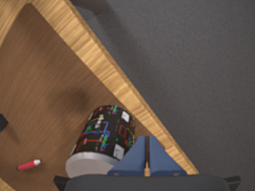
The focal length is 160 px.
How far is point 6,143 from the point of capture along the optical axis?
308 mm

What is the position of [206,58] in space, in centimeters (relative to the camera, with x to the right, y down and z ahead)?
(43.1, -20.8, 79.3)

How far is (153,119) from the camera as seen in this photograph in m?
0.245

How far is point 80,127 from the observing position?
0.261 m

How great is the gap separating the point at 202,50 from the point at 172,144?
0.696m

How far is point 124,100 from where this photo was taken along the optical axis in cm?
23.4

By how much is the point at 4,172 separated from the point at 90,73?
18.69 inches

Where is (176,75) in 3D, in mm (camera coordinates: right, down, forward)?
(270, -111, 850)

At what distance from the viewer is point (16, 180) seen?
0.379 m

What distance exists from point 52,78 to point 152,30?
0.667 meters

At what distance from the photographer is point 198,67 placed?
81.8cm

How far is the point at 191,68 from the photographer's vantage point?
82.5 centimetres

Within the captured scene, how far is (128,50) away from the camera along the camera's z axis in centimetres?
82.4

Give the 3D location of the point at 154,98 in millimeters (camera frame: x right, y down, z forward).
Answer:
(157, 18, 916)

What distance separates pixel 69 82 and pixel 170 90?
0.736 metres

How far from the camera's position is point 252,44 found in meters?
0.712
